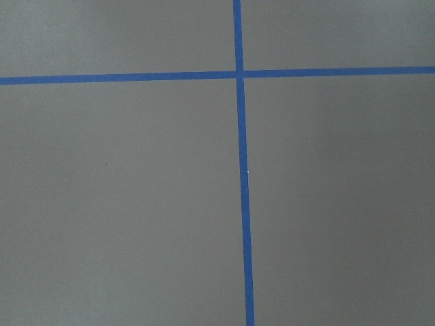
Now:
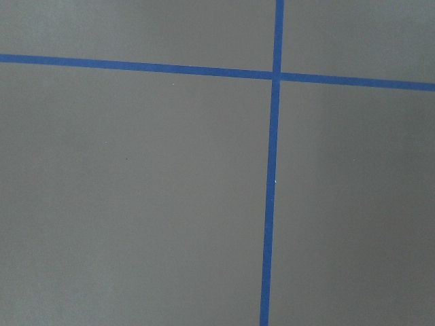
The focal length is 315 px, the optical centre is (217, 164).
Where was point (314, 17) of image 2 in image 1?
[269, 18]
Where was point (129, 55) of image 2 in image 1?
[101, 68]
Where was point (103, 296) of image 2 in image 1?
[95, 296]
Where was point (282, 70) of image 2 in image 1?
[244, 69]
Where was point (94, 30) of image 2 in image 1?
[67, 48]
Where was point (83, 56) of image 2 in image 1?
[58, 72]
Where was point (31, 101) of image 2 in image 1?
[13, 119]
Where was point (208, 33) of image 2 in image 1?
[172, 41]
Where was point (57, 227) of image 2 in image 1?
[46, 235]
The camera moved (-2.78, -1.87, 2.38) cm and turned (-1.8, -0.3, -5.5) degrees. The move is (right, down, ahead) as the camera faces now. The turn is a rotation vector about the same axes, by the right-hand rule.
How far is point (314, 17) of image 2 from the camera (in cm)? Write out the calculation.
Match in image 1: (269, 18)
Lens distortion: small
Without the rotation = (269, 18) rotated by (1.8, 0.3, 5.5) degrees = (286, 12)
Shift in x = 286 - 314 = -28 px
Pixels from centre = 286 - 217 = 69 px
Depth = (focal length × move right - pixels from centre × move ahead) / shift = (315 × (-2.78) - 69 × 2.38) / (-28) = (-875.7 - 164.22) / (-28) = -1039.92 / (-28) = 37.1 cm
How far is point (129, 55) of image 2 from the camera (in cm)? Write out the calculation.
Match in image 1: (101, 68)
Lens distortion: small
Without the rotation = (101, 68) rotated by (1.8, 0.3, 5.5) degrees = (112, 47)
Shift in x = 112 - 129 = -17 px
Pixels from centre = 112 - 217 = -105 px
Depth = (focal length × move right - pixels from centre × move ahead) / shift = (315 × (-2.78) - (-105) × 2.38) / (-17) = (-875.7 - (-249.9)) / (-17) = -625.8 / (-17) = 36.8 cm
